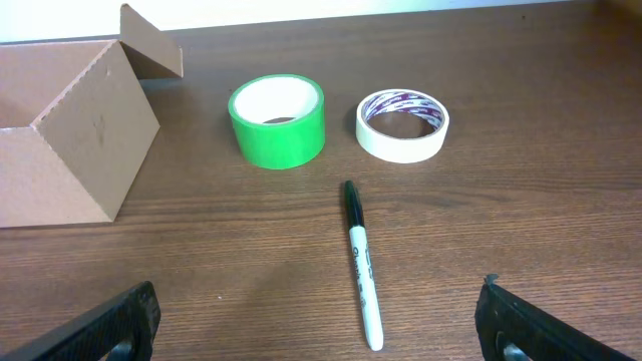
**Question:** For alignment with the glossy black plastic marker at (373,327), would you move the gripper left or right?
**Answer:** Right.

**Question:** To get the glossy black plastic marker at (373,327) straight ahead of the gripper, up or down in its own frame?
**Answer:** Down.

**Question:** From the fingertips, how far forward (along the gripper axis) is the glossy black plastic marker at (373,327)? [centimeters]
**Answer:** 7.4 centimeters.

